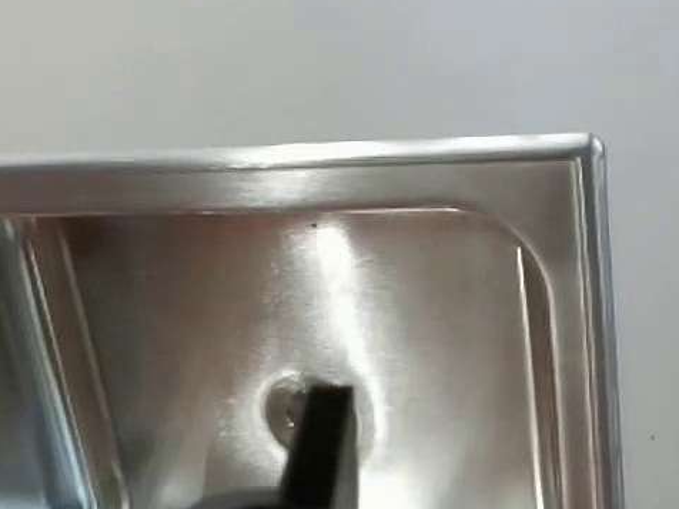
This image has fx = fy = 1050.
between the spot at 151,270 and the spot at 341,40 which is further from camera
Options: the spot at 341,40 | the spot at 151,270
-> the spot at 151,270
How much distance separates the camera from the spot at 211,385?
Options: 16 centimeters | 41 centimeters | 65 centimeters | 25 centimeters
-> 65 centimeters
What's the distance from my viewpoint to the spot at 480,221?
Options: 108 centimeters | 51 centimeters
-> 51 centimeters
Is it more than 30 centimeters from the camera to the spot at 599,456?
Options: Yes | No
-> Yes
Quick one: depth of the spot at 517,297?
Options: 107 centimeters | 51 centimeters | 227 centimeters | 481 centimeters
-> 51 centimeters
What's the depth to the spot at 163,160?
Options: 55 centimeters | 37 centimeters
-> 55 centimeters
